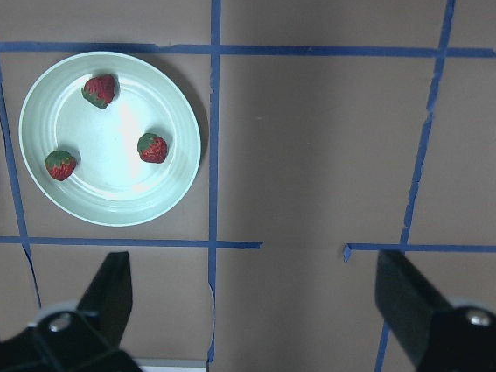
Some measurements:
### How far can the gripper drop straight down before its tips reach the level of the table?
The drop is 12 inches.

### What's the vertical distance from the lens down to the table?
It's 17 inches up.

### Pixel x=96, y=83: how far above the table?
Its height is 1 inch.

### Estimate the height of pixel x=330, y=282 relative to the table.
It's 0 inches up.

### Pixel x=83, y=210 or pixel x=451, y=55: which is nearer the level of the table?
It's pixel x=451, y=55.

